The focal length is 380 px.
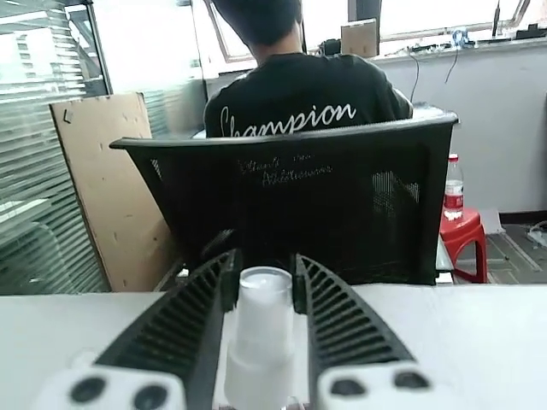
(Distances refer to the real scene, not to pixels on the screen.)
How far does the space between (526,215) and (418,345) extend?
2022mm

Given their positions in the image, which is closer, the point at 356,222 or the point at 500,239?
the point at 356,222

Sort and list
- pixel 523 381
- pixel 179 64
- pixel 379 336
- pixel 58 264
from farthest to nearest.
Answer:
1. pixel 179 64
2. pixel 58 264
3. pixel 523 381
4. pixel 379 336

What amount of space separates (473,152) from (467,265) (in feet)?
2.137

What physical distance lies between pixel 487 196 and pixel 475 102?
50.0 cm

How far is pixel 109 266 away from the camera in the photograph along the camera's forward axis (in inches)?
47.03

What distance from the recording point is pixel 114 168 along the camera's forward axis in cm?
122.7

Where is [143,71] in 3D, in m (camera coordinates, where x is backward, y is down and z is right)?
(-1.503, -0.521, -0.534)

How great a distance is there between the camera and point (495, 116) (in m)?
1.933

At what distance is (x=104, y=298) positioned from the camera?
21.77 inches

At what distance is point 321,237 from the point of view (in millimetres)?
624

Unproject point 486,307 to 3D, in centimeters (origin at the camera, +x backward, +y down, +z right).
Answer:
(-47.7, 12.5, 25.4)

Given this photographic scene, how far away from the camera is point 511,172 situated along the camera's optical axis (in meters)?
2.003

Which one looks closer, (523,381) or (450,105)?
(523,381)

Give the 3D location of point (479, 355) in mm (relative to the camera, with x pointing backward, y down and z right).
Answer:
(-404, 157, 208)

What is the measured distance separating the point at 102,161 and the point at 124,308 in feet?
2.574

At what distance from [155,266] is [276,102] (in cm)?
98.6

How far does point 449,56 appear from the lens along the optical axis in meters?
1.887

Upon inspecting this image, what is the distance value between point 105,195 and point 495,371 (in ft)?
3.652

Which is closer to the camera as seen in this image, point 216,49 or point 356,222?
point 356,222

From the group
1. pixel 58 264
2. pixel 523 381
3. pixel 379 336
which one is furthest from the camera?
pixel 58 264

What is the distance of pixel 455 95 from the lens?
193.3 cm

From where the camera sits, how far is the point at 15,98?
0.950 meters
